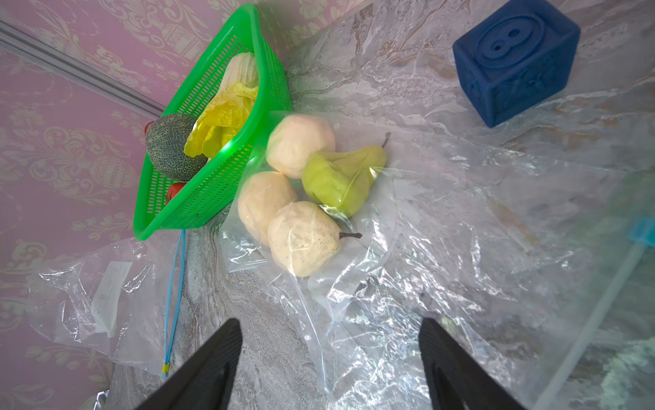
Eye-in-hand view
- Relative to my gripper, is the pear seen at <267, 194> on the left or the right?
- Left
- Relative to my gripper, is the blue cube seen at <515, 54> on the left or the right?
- Right
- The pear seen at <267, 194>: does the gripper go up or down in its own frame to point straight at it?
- Down
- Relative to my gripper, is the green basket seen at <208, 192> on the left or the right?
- Left
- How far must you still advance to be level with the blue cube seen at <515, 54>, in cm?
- Approximately 11.8 cm
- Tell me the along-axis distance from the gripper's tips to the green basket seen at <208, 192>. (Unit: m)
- Approximately 0.261 m
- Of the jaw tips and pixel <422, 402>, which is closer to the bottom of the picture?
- Pixel <422, 402>
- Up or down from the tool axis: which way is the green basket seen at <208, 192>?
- Down
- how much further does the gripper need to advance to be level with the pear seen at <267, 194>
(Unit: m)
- Approximately 0.174 m
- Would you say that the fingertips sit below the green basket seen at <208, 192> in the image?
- Yes
